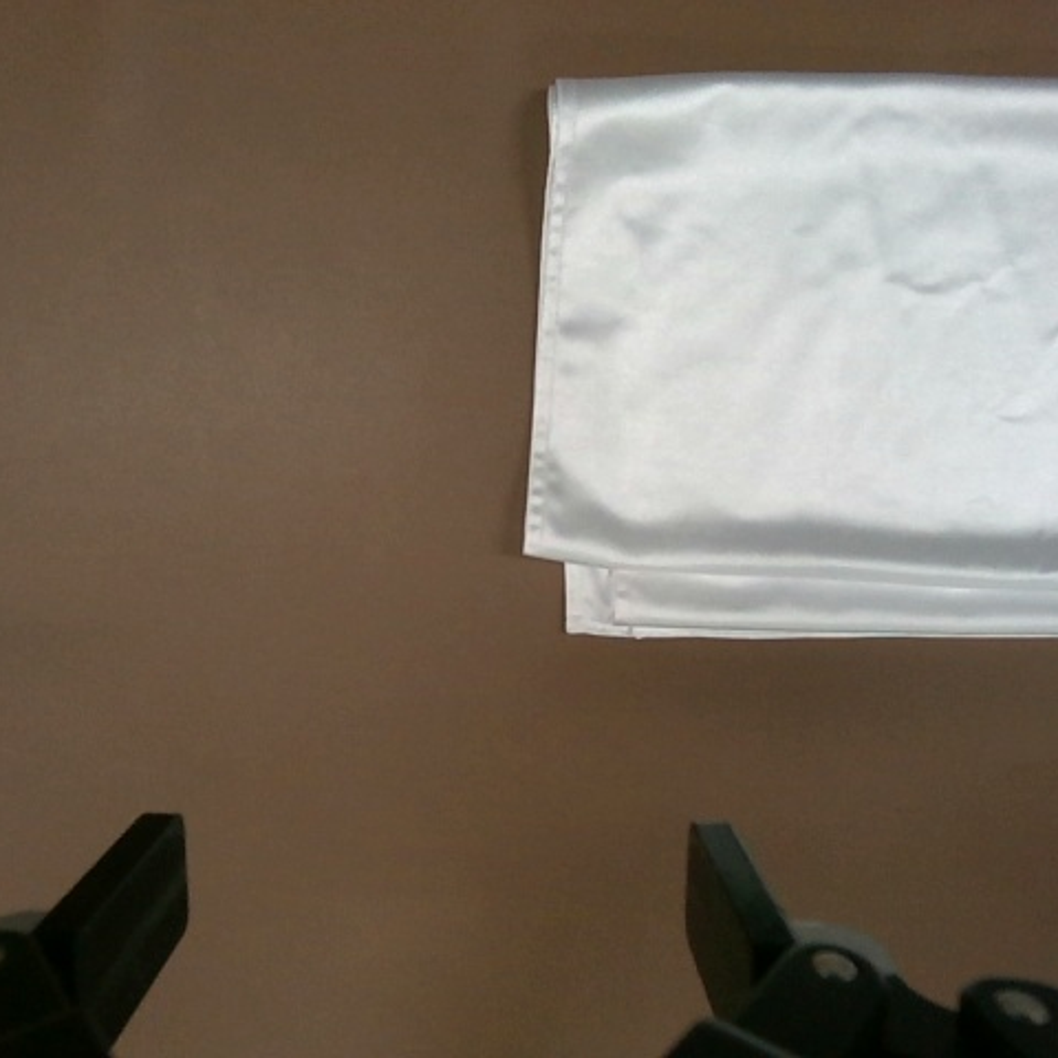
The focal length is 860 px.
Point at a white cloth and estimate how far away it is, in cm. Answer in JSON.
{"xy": [865, 380], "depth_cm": 56.2}
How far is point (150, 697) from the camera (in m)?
0.593
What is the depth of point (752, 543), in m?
0.567
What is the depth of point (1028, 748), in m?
0.586
